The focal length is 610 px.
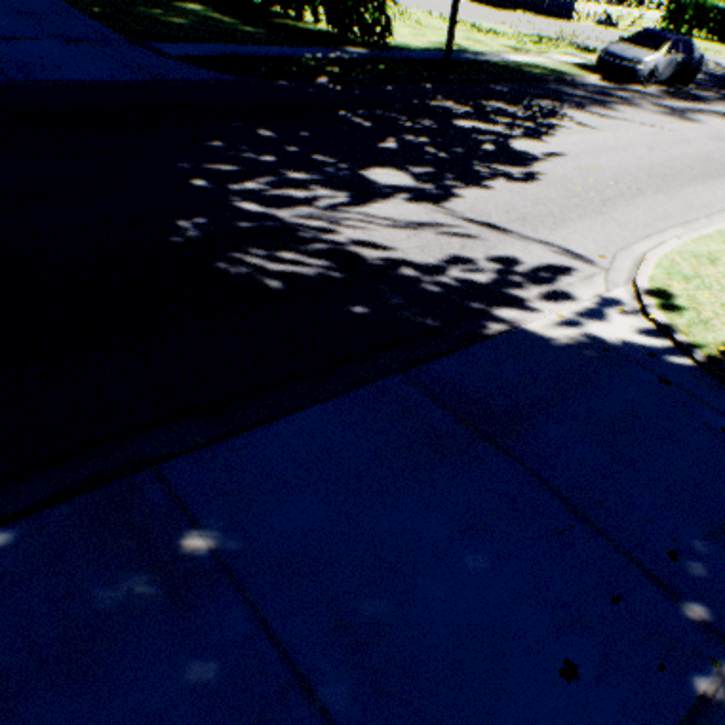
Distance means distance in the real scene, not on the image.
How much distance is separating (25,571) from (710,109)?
845 inches

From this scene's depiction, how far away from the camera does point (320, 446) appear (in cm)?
452

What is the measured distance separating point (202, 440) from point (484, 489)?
2016mm

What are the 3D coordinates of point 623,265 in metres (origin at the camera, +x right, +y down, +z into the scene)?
(3.48, -1.28, 7.64)

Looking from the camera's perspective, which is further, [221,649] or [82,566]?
[82,566]

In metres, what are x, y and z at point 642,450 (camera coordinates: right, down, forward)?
(2.29, 0.72, 4.69)

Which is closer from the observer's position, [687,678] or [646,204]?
[687,678]

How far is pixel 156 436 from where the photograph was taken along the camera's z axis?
4.52 metres

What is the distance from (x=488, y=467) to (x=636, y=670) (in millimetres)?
1618

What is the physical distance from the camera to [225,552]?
12.2 ft

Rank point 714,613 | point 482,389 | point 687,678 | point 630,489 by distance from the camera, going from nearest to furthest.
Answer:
point 687,678 → point 714,613 → point 630,489 → point 482,389

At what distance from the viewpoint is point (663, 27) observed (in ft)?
142

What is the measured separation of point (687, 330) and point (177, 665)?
5727mm

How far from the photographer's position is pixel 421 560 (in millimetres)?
3756

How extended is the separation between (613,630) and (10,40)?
15.2m

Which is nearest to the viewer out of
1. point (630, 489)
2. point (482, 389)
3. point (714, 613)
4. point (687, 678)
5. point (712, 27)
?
point (687, 678)

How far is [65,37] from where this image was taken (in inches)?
559

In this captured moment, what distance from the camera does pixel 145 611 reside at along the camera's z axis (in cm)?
341

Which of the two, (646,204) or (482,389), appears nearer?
(482,389)

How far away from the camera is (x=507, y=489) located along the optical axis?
4246 millimetres

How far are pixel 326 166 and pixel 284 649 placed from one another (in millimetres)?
7615

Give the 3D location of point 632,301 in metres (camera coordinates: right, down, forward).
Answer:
(3.23, -0.72, 6.85)

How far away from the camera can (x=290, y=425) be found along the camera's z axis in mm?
4696
